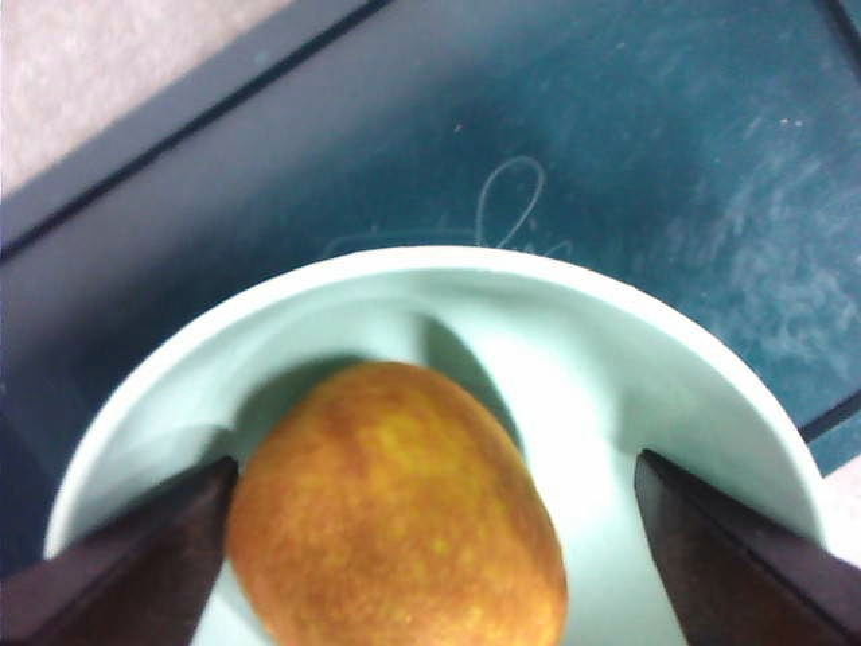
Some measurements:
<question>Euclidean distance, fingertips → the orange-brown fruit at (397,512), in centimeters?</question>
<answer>2.2 centimeters</answer>
